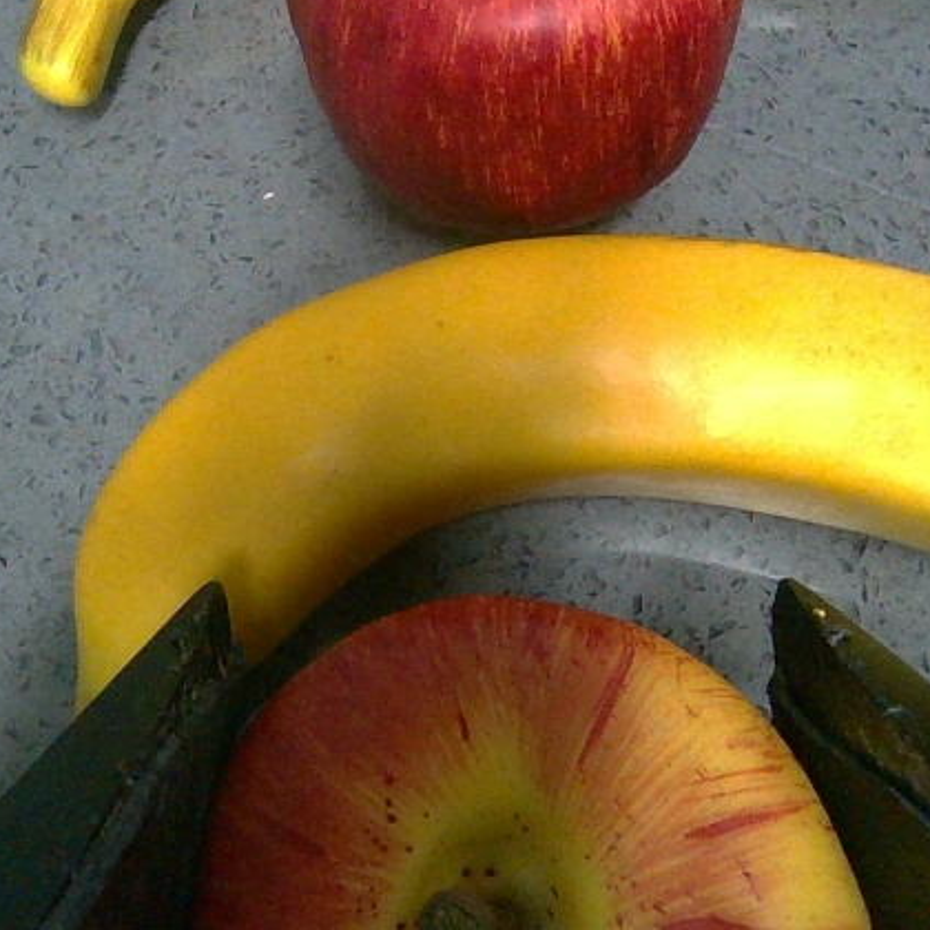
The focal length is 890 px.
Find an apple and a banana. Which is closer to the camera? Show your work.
Apple: at (486, 762), depth ≈ 7.8 cm
Banana: at (924, 410), depth ≈ 11.1 cm
Comparison: 7.8 < 11.1
Closer to the camera: apple
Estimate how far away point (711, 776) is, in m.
0.075
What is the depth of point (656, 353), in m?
0.114
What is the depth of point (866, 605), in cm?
13.7
